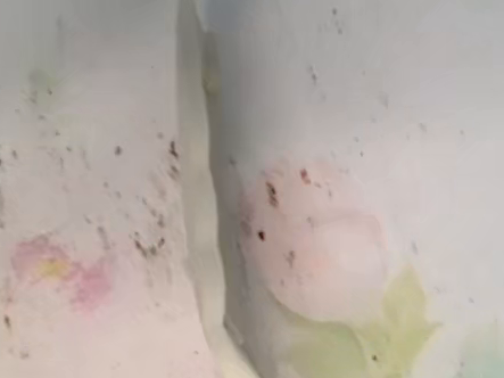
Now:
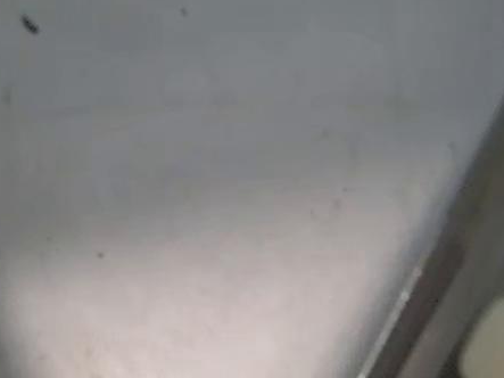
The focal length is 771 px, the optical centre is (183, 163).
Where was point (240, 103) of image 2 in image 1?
out of view
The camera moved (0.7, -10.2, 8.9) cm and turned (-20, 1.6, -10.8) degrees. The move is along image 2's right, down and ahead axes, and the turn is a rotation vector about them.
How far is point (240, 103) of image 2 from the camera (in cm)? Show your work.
Match in image 1: out of view, so can't triangulate
Depth by eye ~ 8.4 cm
